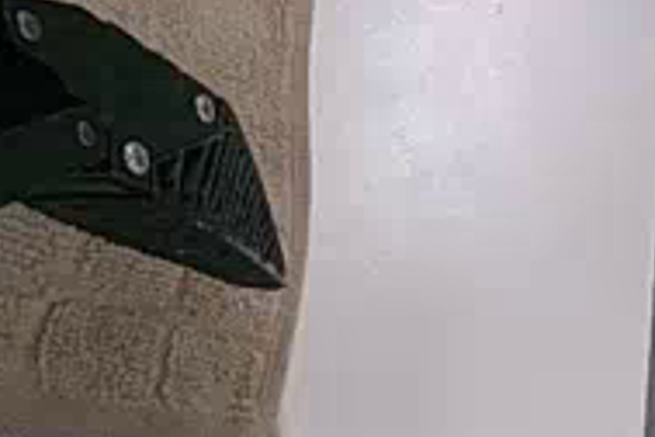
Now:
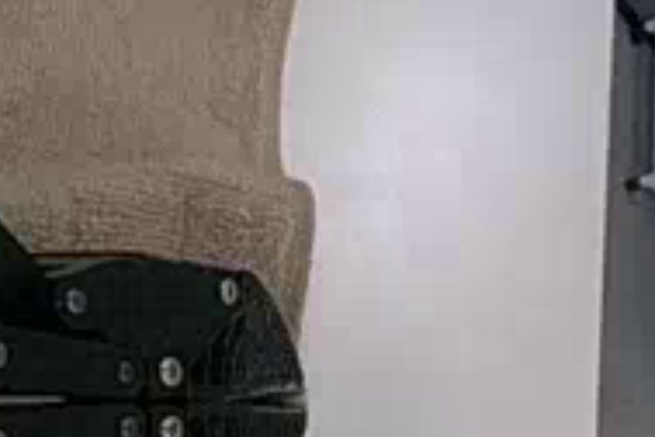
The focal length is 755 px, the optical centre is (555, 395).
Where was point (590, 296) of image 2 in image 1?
[647, 214]
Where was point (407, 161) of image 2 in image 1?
[453, 52]
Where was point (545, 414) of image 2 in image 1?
[596, 340]
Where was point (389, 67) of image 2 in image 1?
out of view
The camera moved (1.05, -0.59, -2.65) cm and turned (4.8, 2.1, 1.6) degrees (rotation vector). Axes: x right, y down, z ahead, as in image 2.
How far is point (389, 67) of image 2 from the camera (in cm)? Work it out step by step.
Match in image 1: out of view, so can't triangulate
Depth ≈ 32.6 cm
